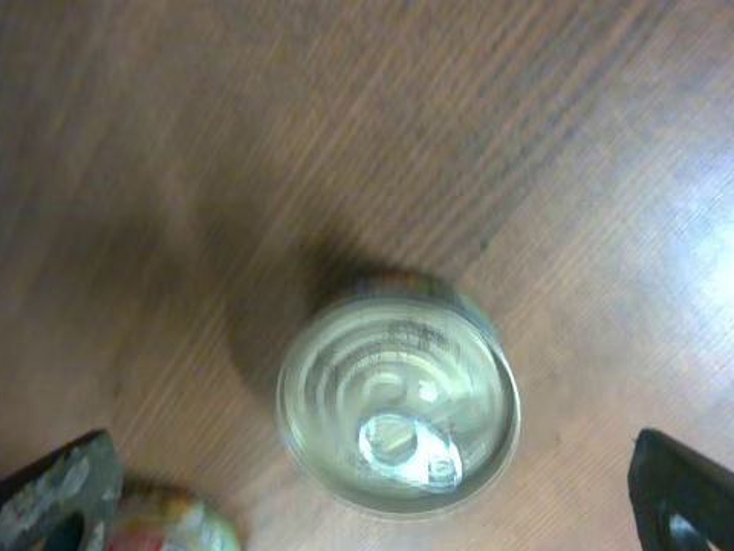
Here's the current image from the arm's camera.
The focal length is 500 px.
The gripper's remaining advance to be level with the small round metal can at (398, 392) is 5.3 centimeters.
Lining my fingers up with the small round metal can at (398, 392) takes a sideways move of 0.6 centimeters to the right.
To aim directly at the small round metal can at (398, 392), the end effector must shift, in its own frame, down.
